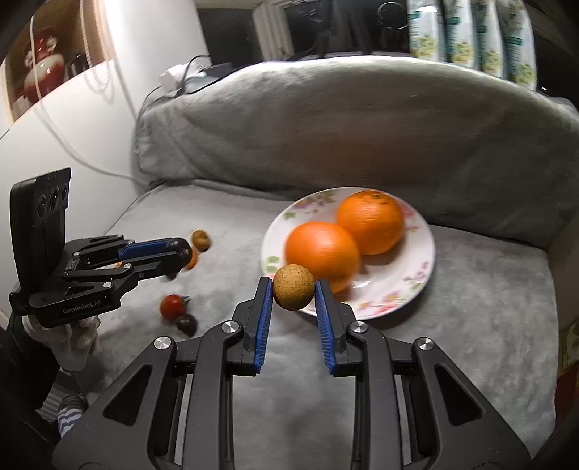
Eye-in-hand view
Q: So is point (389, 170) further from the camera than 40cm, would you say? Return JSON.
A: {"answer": false}
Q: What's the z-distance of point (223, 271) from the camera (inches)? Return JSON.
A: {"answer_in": 10}
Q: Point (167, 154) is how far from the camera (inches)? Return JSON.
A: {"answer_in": 17}
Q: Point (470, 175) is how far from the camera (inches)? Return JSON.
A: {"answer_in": 7}
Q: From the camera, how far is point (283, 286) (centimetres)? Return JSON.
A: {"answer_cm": 11}
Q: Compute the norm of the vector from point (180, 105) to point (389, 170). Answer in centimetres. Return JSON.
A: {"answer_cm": 35}
